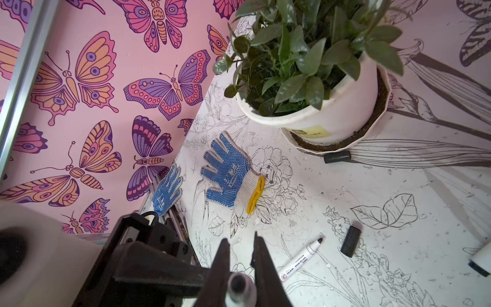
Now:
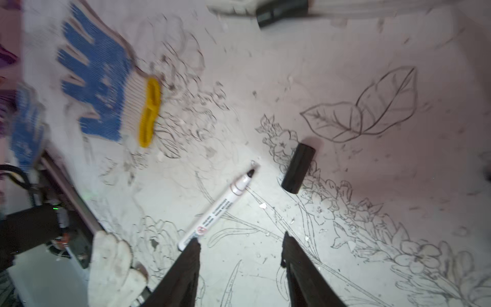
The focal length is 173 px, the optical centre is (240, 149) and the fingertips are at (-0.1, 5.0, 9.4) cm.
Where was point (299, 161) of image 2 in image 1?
[351, 236]
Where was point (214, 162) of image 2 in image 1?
[295, 230]
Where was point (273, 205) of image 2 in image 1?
[335, 266]
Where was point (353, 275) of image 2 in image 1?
out of view
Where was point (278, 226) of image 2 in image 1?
[339, 282]
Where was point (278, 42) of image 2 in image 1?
[335, 170]
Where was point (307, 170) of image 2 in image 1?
[357, 243]
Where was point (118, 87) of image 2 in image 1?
[238, 177]
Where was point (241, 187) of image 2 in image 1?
[314, 249]
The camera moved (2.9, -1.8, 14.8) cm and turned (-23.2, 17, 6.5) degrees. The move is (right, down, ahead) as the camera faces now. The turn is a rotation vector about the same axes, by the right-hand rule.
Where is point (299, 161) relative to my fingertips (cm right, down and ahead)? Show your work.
Same point in image 1: (351, 236)
Lens distortion: small, but non-square pixels can throw off triangulation
Estimated depth: about 12.5 cm
Right of the camera = (x - centre x) * depth / focal length = (299 - 240) * 12.5 / 173 = 4.3 cm
Down from the camera = (y - centre y) * depth / focal length = (161 - 149) * 12.5 / 173 = 0.9 cm
From the fingertips = (right, down, depth) - fingertips = (4.3, 0.9, 12.5) - (-0.1, 5.0, 9.4) = (4.4, -4.1, 3.1) cm
If I closed now, would that point be between the fingertips? no
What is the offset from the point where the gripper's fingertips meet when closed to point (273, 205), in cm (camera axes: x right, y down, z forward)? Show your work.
Same point in image 1: (335, 266)
Lens distortion: small, but non-square pixels can throw off triangulation
Estimated depth: about 14.8 cm
Right of the camera: about 2.8 cm
Down from the camera: about 4.5 cm
From the fingertips = (right, down, depth) - fingertips = (2.8, 4.5, 14.8) - (-0.1, 5.0, 9.4) = (2.9, -0.5, 5.4) cm
If I closed now, would that point be between the fingertips? no
